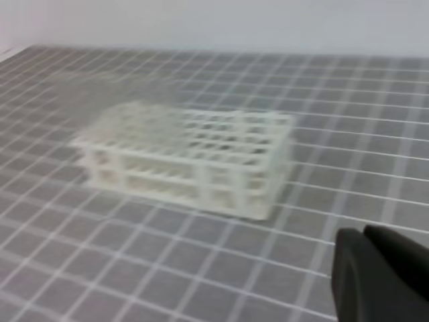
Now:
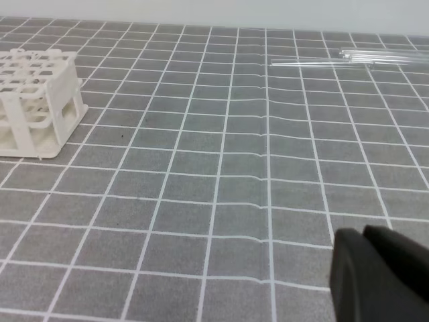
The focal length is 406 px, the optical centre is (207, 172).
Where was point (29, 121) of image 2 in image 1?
[248, 187]
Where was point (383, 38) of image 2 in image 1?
out of view
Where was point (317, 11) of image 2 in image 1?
out of view
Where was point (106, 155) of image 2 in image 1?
[313, 225]
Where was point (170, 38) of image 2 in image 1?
[379, 76]
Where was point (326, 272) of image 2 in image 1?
out of view
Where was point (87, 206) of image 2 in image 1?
[295, 285]
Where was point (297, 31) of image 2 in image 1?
out of view
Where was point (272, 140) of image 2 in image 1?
out of view
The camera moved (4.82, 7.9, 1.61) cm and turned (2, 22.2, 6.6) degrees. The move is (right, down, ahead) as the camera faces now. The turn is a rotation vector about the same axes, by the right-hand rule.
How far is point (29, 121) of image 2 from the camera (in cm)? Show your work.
Same point in image 1: (248, 187)
Lens distortion: small
Without the rotation = (248, 187) rotated by (-2, -22.2, -6.6) degrees = (90, 207)
Disparity in y = 207 − 121 = 86 px
Pixels from centre = 207 − 172 = 35 px
Depth = (focal length × move down − pixels from centre × move ahead) ÷ disparity = (406 × 7.9 − 35 × 1.61) ÷ 86 = (3207.4 − 56.35) ÷ 86 = 3151.05 ÷ 86 = 36.6 cm
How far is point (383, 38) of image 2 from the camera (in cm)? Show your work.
Same point in image 1: out of view, so can't triangulate
Depth by eye ≈ 67.7 cm
